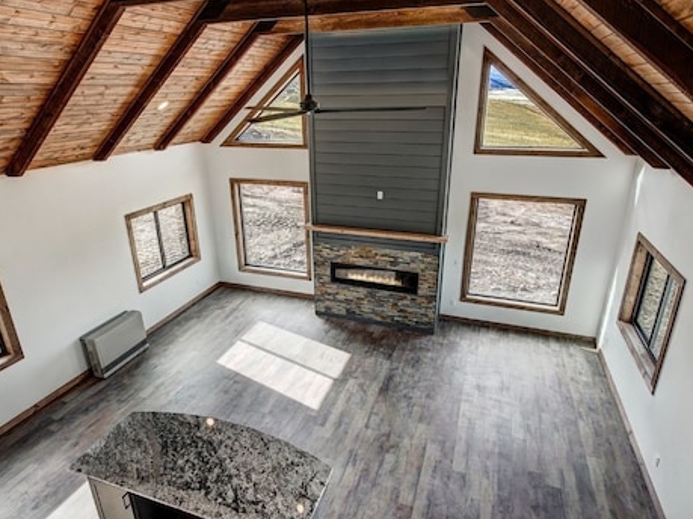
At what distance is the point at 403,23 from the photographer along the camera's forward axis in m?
5.46

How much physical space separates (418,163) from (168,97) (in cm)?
331

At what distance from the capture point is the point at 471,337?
22.1ft

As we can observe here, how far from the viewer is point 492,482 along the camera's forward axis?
4259 millimetres

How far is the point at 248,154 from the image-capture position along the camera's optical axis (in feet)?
24.1

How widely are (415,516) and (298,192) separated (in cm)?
509

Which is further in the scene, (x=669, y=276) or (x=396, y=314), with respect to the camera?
(x=396, y=314)

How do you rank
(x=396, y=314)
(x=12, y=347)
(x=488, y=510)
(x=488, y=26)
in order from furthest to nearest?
1. (x=396, y=314)
2. (x=488, y=26)
3. (x=12, y=347)
4. (x=488, y=510)

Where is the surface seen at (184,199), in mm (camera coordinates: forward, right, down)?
(7237, -2668, -981)

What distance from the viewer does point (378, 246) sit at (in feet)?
21.7

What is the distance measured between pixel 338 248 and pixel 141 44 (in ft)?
12.2

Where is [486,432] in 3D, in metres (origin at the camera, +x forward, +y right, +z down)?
(4.89, 1.52, 1.88)

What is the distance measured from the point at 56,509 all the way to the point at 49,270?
2.60 m

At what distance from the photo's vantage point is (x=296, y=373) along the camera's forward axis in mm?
5835

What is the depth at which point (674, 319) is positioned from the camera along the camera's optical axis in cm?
413

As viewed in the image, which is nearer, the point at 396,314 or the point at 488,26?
the point at 488,26

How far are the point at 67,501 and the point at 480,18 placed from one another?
6.24m

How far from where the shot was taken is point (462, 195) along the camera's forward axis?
6450 millimetres

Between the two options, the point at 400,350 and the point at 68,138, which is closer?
the point at 68,138

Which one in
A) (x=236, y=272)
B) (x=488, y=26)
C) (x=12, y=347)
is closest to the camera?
(x=12, y=347)

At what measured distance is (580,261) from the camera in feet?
20.7

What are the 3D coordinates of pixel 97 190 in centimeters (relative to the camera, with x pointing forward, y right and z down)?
(569, -325, -89)

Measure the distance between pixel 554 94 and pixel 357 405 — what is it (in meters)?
4.63
